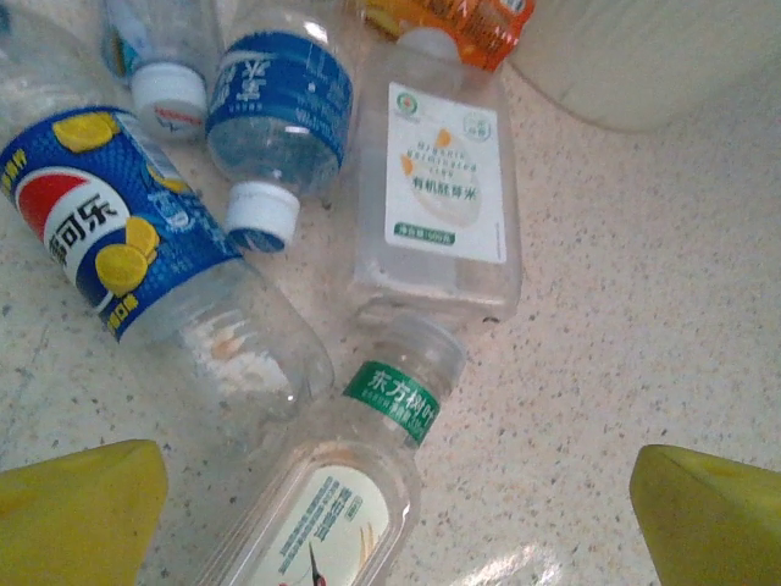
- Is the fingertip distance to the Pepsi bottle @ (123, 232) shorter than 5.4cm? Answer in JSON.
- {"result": false}
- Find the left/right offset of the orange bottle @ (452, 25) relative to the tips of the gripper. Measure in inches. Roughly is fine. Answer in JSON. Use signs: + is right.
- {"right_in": 1}
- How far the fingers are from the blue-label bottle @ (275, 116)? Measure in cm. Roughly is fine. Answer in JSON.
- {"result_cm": 15}
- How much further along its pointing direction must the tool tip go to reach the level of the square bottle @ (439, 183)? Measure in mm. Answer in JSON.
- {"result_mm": 156}
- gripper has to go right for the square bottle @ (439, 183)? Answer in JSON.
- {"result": true}
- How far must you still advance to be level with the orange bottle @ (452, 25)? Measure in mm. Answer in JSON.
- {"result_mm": 245}
